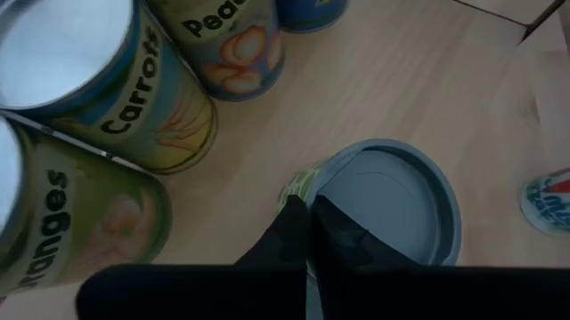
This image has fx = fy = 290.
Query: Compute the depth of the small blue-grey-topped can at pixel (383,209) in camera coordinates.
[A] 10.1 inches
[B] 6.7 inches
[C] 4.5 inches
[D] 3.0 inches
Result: C
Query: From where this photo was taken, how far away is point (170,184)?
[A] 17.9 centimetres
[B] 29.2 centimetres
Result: A
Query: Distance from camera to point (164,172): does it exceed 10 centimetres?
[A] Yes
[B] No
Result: A
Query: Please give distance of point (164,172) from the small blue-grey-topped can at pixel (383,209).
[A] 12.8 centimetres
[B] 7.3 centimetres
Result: A
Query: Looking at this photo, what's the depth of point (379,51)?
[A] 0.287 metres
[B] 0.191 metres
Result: B
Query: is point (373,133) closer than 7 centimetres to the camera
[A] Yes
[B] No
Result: B
